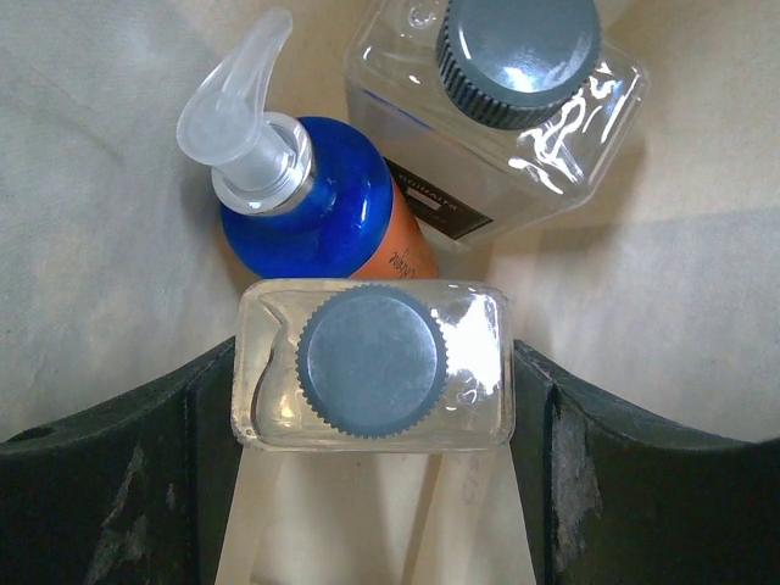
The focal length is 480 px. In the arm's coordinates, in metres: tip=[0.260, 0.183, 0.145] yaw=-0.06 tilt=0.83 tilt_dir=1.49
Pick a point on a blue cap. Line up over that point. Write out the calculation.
Blue cap: at (372, 350)
Going straight down, the gripper lands at: (389, 343)
Offset right in the picture: about -0.003 m
Offset up in the picture: about 0.007 m
Picture right, in the arm's axes = (cos(yaw), sin(yaw)) = (cos(-0.06), sin(-0.06)) = (0.998, -0.060)
Picture up, in the arm's axes = (-sin(yaw), cos(yaw)) = (0.060, 0.998)
Move = offset right * picture right + offset up * picture up = -0.003 * (0.998, -0.060) + 0.007 * (0.060, 0.998) = (-0.003, 0.007) m
New position = tip + move = (0.260, 0.183) + (-0.003, 0.007) = (0.257, 0.190) m
Length of the move = sqrt((-0.003)^2 + 0.007^2) = 0.008 m
Lined up before moving (within 0.02 m)? 0.008 < 0.02, so yes
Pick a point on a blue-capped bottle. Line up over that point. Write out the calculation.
Blue-capped bottle: at (315, 207)
Going straight down, the gripper lands at: (389, 343)
Offset right in the picture: about -0.020 m
Offset up in the picture: about 0.040 m
Picture right, in the arm's axes = (cos(yaw), sin(yaw)) = (cos(-0.06), sin(-0.06)) = (0.998, -0.060)
Picture up, in the arm's axes = (-sin(yaw), cos(yaw)) = (0.060, 0.998)
Move = offset right * picture right + offset up * picture up = -0.020 * (0.998, -0.060) + 0.040 * (0.060, 0.998) = (-0.018, 0.041) m
New position = tip + move = (0.260, 0.183) + (-0.018, 0.041) = (0.242, 0.224) m
Length of the move = sqrt((-0.018)^2 + 0.041^2) = 0.045 m
Lined up before moving (within 0.02 m)? 0.045 >= 0.02, so no
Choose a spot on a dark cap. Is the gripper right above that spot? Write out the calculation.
Dark cap: at (513, 57)
Going straight down, the gripper lands at: (389, 343)
Offset right in the picture: about 0.027 m
Offset up in the picture: about 0.069 m
Picture right, in the arm's axes = (cos(yaw), sin(yaw)) = (cos(-0.06), sin(-0.06)) = (0.998, -0.060)
Picture up, in the arm's axes = (-sin(yaw), cos(yaw)) = (0.060, 0.998)
Move = offset right * picture right + offset up * picture up = 0.027 * (0.998, -0.060) + 0.069 * (0.060, 0.998) = (0.031, 0.067) m
New position = tip + move = (0.260, 0.183) + (0.031, 0.067) = (0.291, 0.250) m
Length of the move = sqrt(0.031^2 + 0.067^2) = 0.074 m
Lined up (within 0.02 m)? 0.074 >= 0.02, so no
